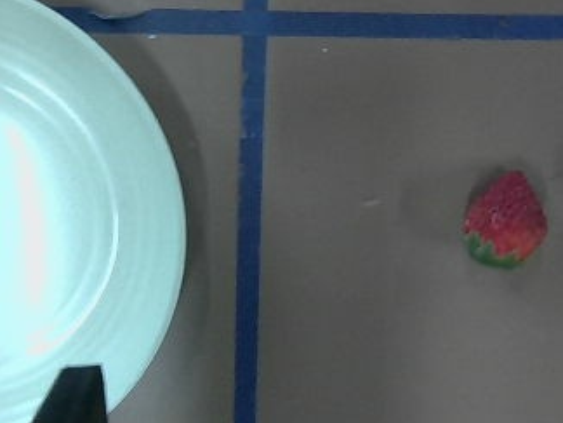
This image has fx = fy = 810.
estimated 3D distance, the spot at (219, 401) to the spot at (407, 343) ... 3.4 inches.
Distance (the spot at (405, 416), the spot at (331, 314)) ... 2.4 inches.
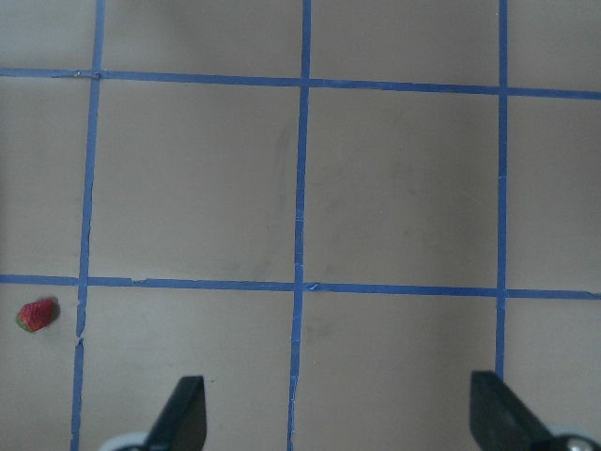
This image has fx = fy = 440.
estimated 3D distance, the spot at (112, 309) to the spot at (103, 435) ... 5.5 inches.
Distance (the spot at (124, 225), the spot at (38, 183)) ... 4.3 inches.
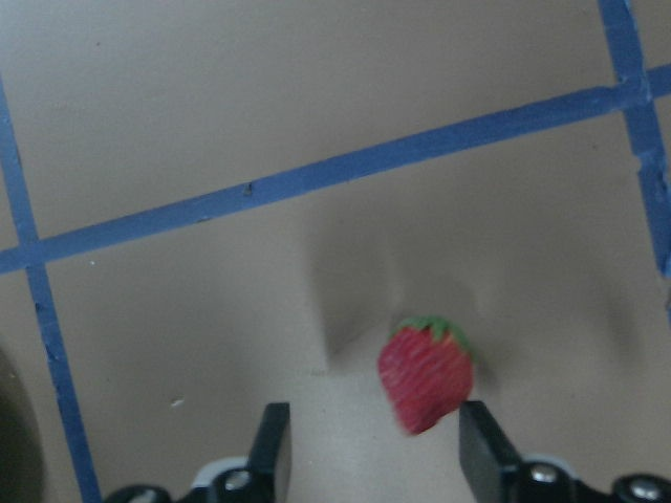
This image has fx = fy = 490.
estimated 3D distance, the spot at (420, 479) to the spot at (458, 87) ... 5.6 inches.
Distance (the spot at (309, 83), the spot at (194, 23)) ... 2.0 inches.
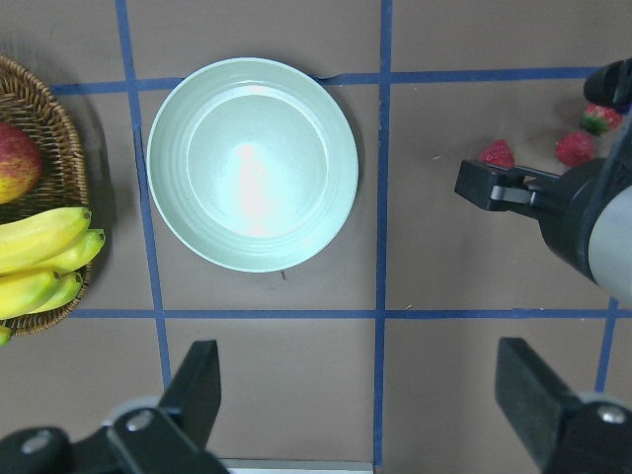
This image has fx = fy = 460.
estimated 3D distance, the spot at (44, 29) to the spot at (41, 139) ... 4.0 inches.
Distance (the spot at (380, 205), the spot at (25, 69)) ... 13.5 inches.
